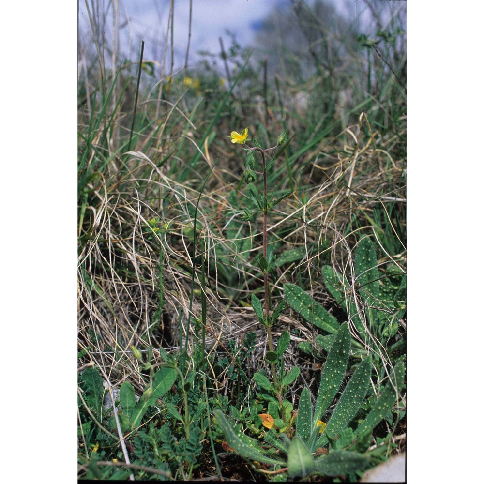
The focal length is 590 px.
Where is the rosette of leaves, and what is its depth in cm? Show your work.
Pixel: (312, 427)
Edges: (260, 462), (402, 366)
Size in pixels = sqrt((402 - 260)^2 + (462 - 366)^2) = 171 px
Physical size: about 15.8 cm
Depth = focal length * physical size / size in pixels = 590 * 15.8 / 171 = 54.5 cm
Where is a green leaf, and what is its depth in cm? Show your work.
Pixel: (333, 372)
Edges: (314, 427), (346, 325)
Size in pixels = sqrt((346 - 314)^2 + (427 - 325)^2) = 107 px
Physical size: about 10.5 cm
Depth = focal length * physical size / size in pixels = 590 * 10.5 / 107 = 57.9 cm
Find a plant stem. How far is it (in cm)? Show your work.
Pixel: (267, 281)
Edges: (257, 147), (280, 405)
Size in pixels = sqrt((280 - 257)^2 + (405 - 147)^2) = 259 px
Physical size: about 24.1 cm
Depth = focal length * physical size / size in pixels = 590 * 24.1 / 259 = 54.9 cm
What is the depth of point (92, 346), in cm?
62.7
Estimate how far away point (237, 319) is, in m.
0.68
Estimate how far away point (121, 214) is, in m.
0.75
